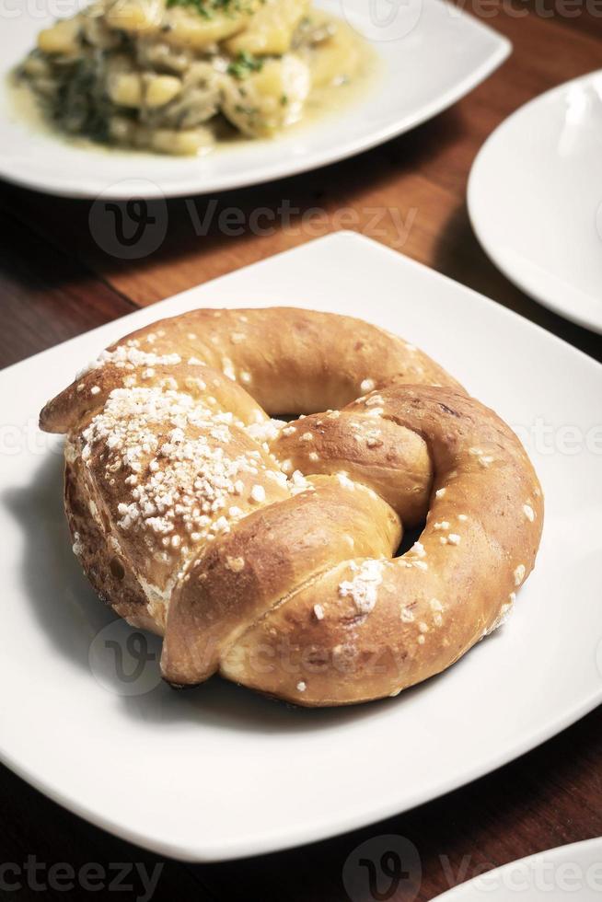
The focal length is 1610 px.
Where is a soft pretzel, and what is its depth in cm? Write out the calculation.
Location: (295, 503)
Edge pixels: (40, 418), (526, 576)
Size in the image = √((526 - 40)² + (576 - 418)²) = 511 px
Physical size ≈ 14.0 cm
Depth = focal length · physical size / size in the image = 1610 · 14.0 / 511 = 44.1 cm
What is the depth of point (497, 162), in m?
0.596
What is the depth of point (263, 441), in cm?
46.1
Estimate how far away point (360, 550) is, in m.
0.432
